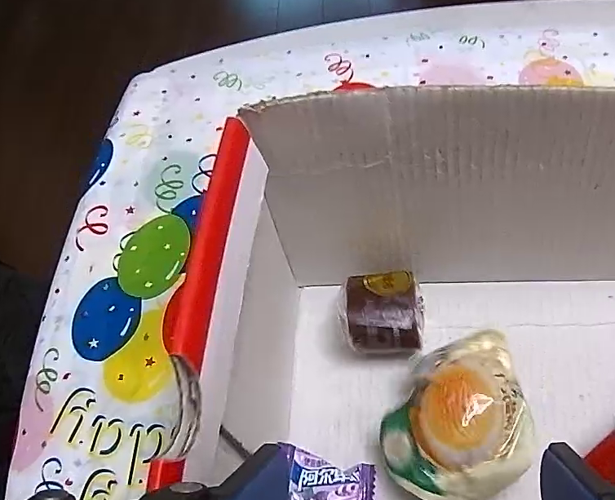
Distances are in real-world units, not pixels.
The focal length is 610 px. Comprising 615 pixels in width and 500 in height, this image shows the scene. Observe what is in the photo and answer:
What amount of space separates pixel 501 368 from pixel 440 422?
3.2cm

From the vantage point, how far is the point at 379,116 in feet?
0.68

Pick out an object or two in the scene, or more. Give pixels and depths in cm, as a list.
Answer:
- cardboard box (586, 191): 21.9 cm

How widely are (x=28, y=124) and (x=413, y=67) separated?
167.2cm

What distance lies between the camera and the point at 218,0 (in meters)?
1.95

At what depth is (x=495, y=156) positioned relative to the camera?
214 mm

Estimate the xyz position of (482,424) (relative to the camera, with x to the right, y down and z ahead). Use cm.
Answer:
(6.1, 6.1, 20.2)

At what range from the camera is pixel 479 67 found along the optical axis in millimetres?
365

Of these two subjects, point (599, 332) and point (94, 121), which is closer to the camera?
point (599, 332)

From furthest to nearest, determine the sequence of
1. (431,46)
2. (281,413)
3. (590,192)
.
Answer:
(431,46) → (281,413) → (590,192)

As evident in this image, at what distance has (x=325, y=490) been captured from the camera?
21.4cm

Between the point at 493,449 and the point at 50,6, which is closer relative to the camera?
the point at 493,449

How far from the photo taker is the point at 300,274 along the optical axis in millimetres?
278

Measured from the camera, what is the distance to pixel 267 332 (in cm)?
23.3

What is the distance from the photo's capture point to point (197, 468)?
15.2cm

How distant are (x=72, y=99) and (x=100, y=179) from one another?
1564mm

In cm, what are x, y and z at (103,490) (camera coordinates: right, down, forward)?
(-9.4, 10.3, 24.7)

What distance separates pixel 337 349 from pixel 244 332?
0.07 meters
